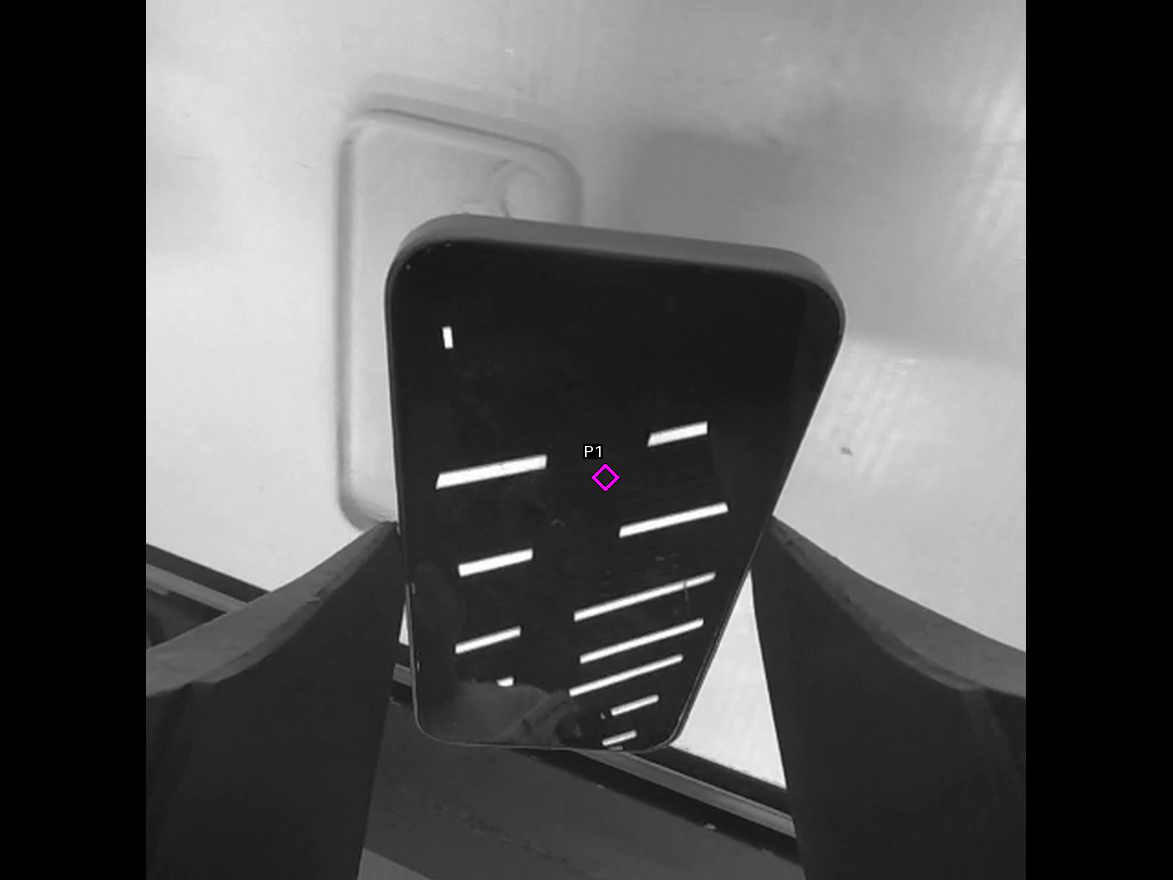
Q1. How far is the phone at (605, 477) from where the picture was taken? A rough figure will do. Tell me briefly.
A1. Estimated at 13 cm.

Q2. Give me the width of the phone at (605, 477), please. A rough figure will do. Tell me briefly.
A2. Best guess: 7 cm.

